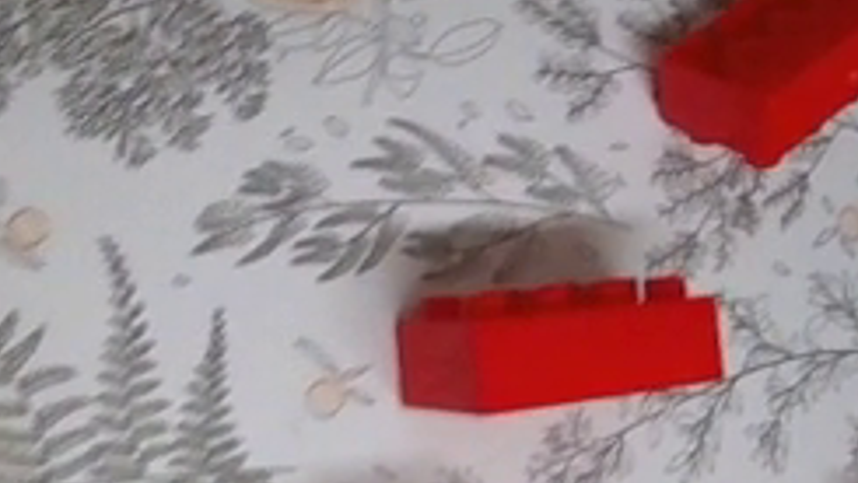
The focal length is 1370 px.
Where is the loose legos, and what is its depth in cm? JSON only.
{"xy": [565, 341], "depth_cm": 27.8}
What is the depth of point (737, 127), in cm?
31.4
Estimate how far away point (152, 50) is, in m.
0.280
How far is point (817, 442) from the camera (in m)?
0.345
